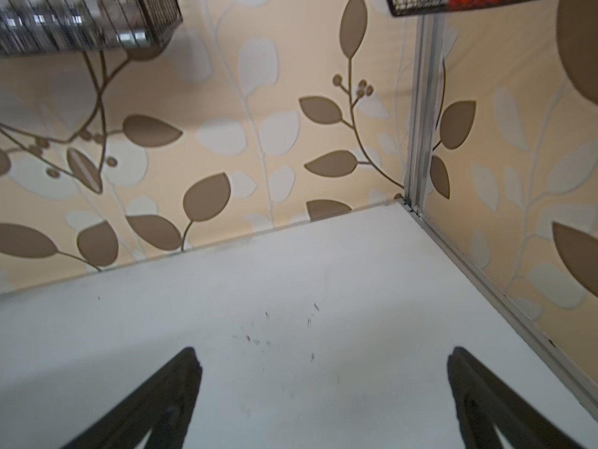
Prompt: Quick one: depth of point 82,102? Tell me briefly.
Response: About 40.3 centimetres.

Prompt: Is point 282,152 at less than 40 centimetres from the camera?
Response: No

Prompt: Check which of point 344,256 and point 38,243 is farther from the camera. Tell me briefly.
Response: The farther one is point 38,243.

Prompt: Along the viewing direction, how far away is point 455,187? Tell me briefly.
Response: Point 455,187 sits about 44.0 centimetres away.

